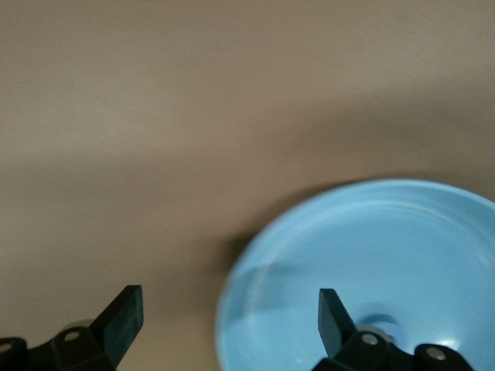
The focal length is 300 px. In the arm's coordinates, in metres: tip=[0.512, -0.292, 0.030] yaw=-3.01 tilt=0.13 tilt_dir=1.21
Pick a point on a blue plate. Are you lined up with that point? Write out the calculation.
Blue plate: at (403, 247)
Where the gripper would land: (233, 290)
Offset right in the picture ≈ 0.103 m
Offset up in the picture ≈ 0.021 m
Picture right, in the arm's axes = (cos(yaw), sin(yaw)) = (cos(-3.01), sin(-3.01)) = (-0.991, -0.131)
Picture up, in the arm's axes = (-sin(yaw), cos(yaw)) = (0.131, -0.991)
Move = offset right × picture right + offset up × picture up = 0.103 × (-0.991, -0.131) + 0.021 × (0.131, -0.991) = (-0.099, -0.034) m
Target = tip + move = (0.512, -0.292) + (-0.099, -0.034) = (0.413, -0.326) m
Length of the move = √((-0.099)² + (-0.034)²) = 0.105 m
Lined up (within 0.02 m)? 0.105 ≥ 0.02, so no
